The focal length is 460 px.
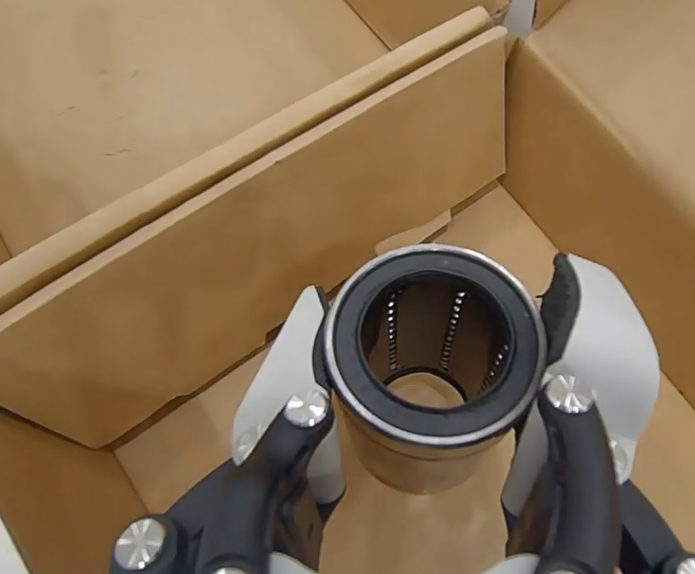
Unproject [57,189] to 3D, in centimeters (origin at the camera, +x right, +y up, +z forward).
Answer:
(-13.0, 4.4, 21.8)

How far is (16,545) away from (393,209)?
0.15 meters

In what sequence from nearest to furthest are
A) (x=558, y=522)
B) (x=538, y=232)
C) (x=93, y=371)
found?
1. (x=558, y=522)
2. (x=93, y=371)
3. (x=538, y=232)

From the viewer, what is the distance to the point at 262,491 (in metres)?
0.08

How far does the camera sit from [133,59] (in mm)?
236

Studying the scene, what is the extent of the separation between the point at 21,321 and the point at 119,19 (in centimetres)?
18.4

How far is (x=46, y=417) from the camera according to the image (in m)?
0.16

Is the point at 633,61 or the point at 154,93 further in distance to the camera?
the point at 154,93

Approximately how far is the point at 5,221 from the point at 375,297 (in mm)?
193

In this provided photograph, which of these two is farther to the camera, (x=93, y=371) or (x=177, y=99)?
(x=177, y=99)

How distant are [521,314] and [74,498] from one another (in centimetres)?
14.6

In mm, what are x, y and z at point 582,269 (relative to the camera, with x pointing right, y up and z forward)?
(54, 4, 99)

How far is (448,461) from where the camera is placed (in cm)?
9.6

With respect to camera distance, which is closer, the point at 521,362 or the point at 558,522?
the point at 558,522

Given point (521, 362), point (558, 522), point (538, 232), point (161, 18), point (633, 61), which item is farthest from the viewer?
point (161, 18)

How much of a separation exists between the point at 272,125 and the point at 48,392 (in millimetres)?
108

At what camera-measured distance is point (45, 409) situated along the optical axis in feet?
0.51

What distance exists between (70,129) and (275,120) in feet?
0.44

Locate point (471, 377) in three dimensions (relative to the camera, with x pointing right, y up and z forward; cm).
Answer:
(3.6, -2.7, 13.2)

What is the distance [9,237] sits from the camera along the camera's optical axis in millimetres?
214

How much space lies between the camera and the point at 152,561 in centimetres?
7.3

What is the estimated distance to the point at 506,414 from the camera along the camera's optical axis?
0.09 m

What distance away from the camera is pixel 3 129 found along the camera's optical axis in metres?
0.23
